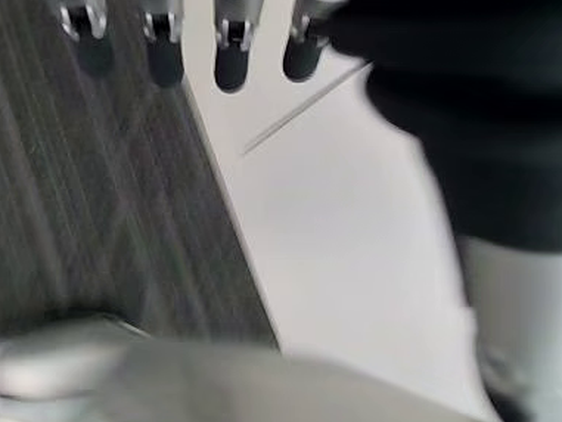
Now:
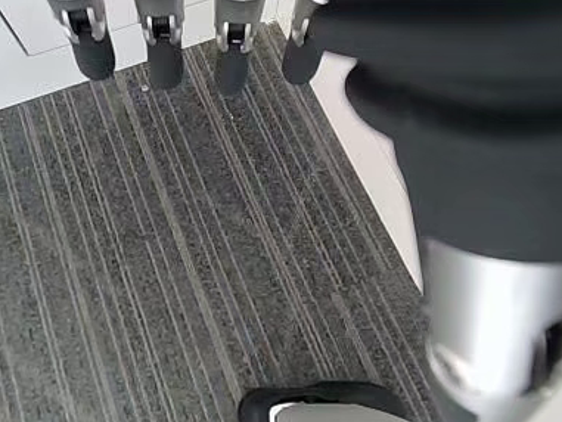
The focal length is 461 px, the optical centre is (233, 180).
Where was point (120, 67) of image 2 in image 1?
out of view
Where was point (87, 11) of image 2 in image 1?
on the gripper
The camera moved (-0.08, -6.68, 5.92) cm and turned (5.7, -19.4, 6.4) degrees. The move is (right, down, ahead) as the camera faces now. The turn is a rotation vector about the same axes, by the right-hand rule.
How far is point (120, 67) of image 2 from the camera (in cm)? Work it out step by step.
Match in image 1: out of view, so can't triangulate
Estimated depth ~ 75.0 cm
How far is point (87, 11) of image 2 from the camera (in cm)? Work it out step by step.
Match in image 1: it moves with the camera, so can't triangulate
Estimated depth ~ 13.0 cm
